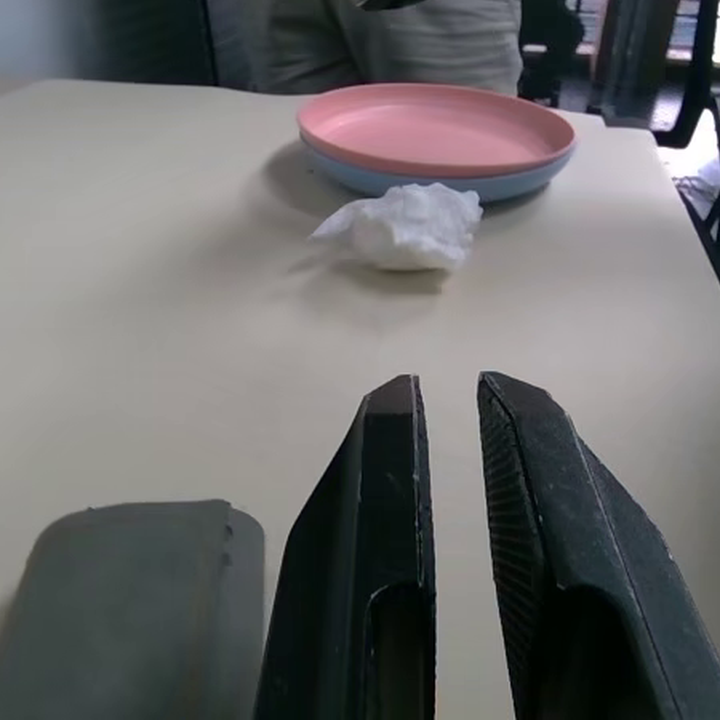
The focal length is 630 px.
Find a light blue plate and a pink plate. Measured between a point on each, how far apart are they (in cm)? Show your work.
Light blue plate: pixel (360, 180), depth ≈ 37.9 cm
Pink plate: pixel (434, 132), depth ≈ 49.2 cm
Offset across the image ≈ 8.5 cm
Depth offset = 49.2 - 37.9 = 11.3 cm
Distance = sqrt(offset across the image^2 + depth offset^2) = sqrt(8.5^2 + 11.3^2) = 14.1 cm
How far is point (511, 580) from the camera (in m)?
0.070
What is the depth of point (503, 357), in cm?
27.6
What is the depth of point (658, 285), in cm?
32.3
